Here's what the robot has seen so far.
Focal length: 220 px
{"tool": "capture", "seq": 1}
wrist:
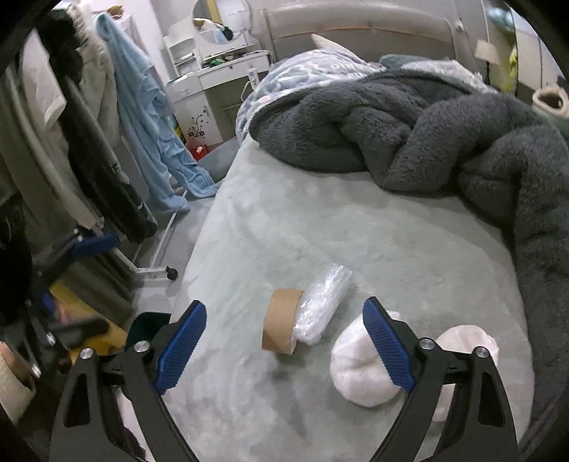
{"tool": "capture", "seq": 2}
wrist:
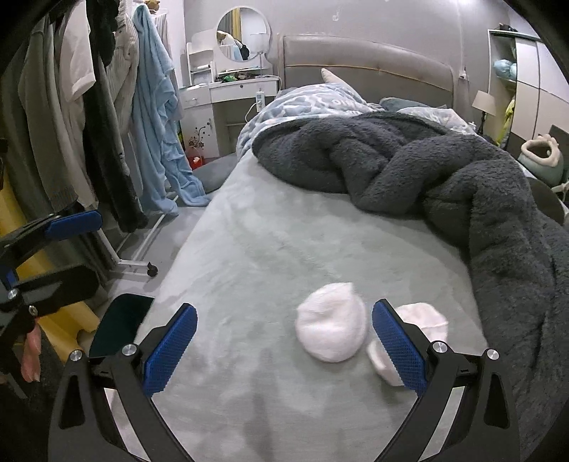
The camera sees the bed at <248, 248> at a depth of 28.1cm.
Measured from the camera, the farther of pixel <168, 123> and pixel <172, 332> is pixel <168, 123>.
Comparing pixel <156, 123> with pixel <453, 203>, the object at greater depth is pixel <156, 123>.
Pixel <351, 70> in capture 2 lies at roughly 119.2cm from the camera.
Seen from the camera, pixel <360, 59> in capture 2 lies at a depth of 113.3cm.
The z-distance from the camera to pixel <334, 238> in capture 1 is 23.5cm.
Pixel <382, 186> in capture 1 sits 27.1cm from the camera.
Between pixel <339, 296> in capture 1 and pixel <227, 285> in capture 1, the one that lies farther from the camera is pixel <227, 285> in capture 1.
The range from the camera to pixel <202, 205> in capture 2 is 120.9cm.
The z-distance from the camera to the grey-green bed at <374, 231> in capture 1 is 23.0cm.
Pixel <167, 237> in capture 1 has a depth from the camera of 103.5cm.
